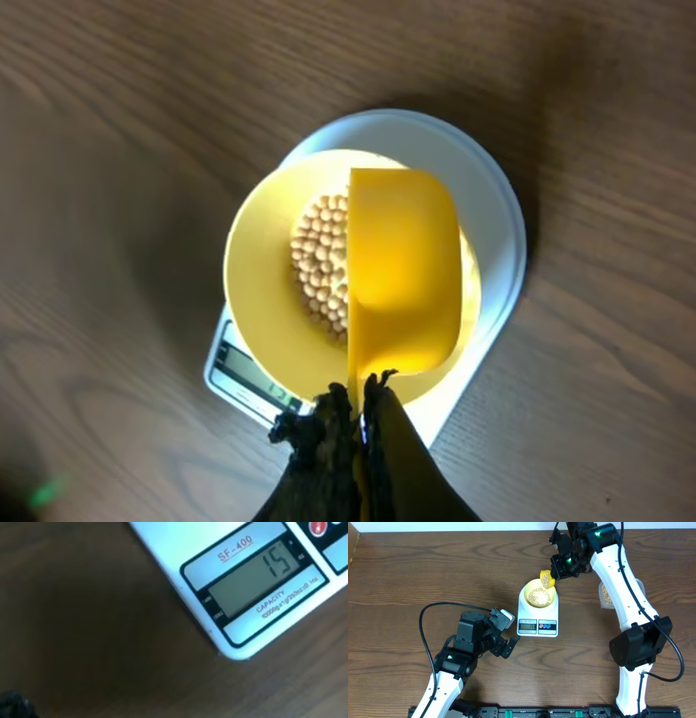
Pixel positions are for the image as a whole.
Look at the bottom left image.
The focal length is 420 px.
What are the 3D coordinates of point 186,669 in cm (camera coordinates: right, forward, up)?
(0.8, 24.1, -2.7)

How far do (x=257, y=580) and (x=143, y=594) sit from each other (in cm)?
6.8

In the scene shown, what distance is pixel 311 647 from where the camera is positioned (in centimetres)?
23.6

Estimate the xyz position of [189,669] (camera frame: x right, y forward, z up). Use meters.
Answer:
(0.010, 0.240, -0.027)

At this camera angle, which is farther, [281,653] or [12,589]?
[12,589]

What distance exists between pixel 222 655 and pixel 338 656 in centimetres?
6.7

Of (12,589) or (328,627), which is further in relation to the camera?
(12,589)

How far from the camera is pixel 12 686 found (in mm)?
248

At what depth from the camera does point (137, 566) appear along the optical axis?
0.257m

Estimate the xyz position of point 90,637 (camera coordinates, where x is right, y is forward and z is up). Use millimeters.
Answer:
(-46, 250, -9)

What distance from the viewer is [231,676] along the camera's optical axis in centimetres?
23.7

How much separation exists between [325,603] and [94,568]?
14.0 cm

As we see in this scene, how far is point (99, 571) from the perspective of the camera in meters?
0.259

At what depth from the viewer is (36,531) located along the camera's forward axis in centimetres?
26.9

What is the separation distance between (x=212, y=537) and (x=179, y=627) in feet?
0.179

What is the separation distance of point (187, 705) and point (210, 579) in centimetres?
7.0

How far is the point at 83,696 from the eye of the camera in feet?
0.796

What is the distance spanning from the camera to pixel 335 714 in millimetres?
227

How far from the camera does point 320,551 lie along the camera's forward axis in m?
0.231

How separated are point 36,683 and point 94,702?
0.111ft
